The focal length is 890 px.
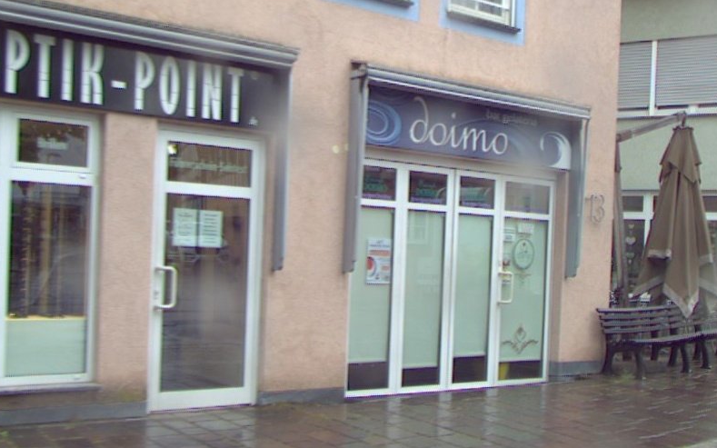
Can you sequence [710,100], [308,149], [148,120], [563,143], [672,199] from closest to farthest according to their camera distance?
[148,120], [308,149], [563,143], [672,199], [710,100]

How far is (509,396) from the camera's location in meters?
9.34

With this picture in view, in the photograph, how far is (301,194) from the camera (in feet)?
26.1

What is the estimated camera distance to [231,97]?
24.5 feet

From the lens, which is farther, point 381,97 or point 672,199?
point 672,199

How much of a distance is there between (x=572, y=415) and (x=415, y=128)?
3.79m

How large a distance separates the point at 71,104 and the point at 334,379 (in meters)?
3.33

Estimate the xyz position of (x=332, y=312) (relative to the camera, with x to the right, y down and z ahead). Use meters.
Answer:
(-0.25, 0.78, 8.18)

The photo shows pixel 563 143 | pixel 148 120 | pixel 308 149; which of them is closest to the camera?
pixel 148 120

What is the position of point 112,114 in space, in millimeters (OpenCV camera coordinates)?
(-1911, -814, 6878)

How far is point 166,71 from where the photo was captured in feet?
23.4

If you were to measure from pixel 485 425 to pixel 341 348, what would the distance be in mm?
2147

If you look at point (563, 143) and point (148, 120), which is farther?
point (563, 143)

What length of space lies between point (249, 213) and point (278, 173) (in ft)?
1.36

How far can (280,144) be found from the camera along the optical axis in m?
7.73

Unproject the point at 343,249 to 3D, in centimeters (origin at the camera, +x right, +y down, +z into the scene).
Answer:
(-14, 23, 821)

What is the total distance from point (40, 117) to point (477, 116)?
449 centimetres

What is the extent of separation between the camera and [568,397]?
1027 cm

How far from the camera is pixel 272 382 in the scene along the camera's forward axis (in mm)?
7809

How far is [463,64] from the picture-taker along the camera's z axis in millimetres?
9180

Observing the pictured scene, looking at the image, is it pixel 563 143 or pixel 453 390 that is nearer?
pixel 453 390

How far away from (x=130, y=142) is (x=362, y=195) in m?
2.45

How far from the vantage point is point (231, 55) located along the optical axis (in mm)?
7410
